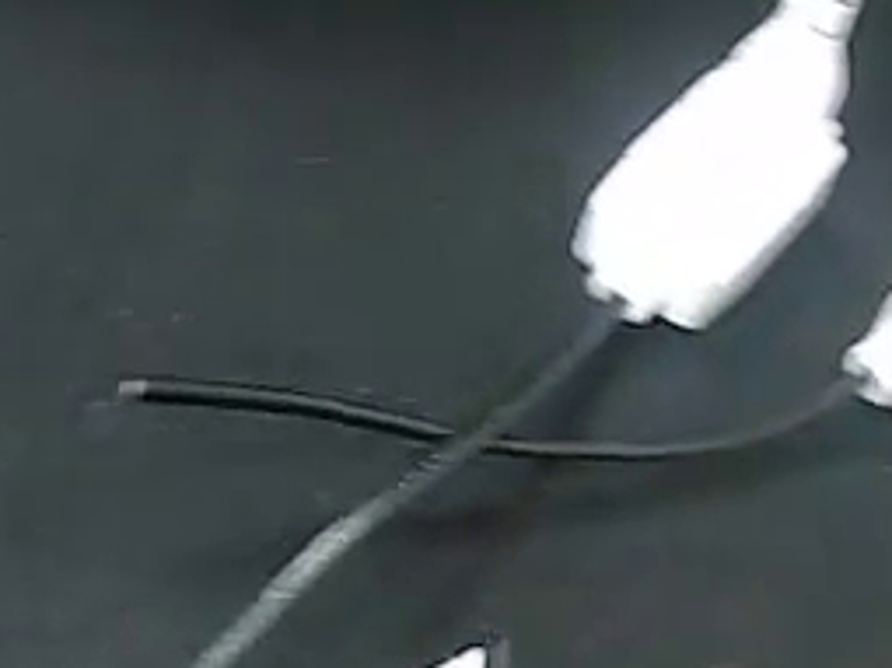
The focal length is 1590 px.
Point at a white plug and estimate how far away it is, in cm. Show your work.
Position in the image: (736, 169)
Endpoints: (613, 301), (849, 38)
Apparent span = √((849 - 613)² + (301 - 38)²) = 353 px
Physical span ≈ 6.7 cm
Distance from the camera = focal length · physical span / apparent span = 1590 · 6.7 / 353 = 30.2 cm
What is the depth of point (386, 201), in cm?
29.7
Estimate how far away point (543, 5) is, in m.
0.335
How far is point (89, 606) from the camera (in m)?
0.242
